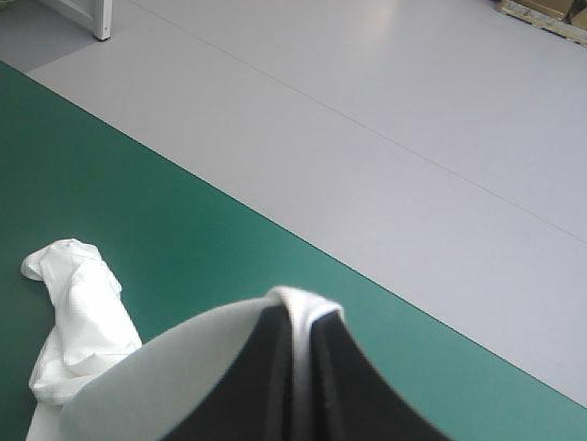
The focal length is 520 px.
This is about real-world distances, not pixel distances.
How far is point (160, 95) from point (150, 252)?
1679 mm

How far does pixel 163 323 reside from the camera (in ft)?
2.010

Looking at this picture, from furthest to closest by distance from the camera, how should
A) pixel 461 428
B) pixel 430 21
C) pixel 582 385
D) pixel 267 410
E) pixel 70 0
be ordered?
pixel 430 21, pixel 70 0, pixel 582 385, pixel 461 428, pixel 267 410

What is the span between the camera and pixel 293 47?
2841 millimetres

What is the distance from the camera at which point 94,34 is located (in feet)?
7.817

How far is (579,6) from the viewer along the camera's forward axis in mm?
4156

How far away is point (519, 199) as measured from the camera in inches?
95.85

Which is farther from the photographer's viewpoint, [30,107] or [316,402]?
[30,107]

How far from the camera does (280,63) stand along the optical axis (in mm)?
2685

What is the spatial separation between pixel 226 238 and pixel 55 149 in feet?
0.907

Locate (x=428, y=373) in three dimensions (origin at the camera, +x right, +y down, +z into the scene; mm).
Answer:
(170, 193, 673)

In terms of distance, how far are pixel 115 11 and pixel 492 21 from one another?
2779 millimetres

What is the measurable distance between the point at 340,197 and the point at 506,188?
2.919ft

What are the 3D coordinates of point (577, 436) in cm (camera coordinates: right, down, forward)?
(35.5, 26.9, 67.3)

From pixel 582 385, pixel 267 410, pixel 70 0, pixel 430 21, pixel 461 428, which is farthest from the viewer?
pixel 430 21

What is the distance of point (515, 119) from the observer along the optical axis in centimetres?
296.6

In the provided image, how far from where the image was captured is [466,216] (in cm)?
223.5

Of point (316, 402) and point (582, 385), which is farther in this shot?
point (582, 385)

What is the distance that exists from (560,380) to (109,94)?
1.953m

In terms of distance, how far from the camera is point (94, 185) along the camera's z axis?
724 mm

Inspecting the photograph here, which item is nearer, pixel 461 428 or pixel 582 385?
pixel 461 428

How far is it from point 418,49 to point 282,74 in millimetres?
1099

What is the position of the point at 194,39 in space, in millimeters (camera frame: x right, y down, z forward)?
(-493, -899, 2602)
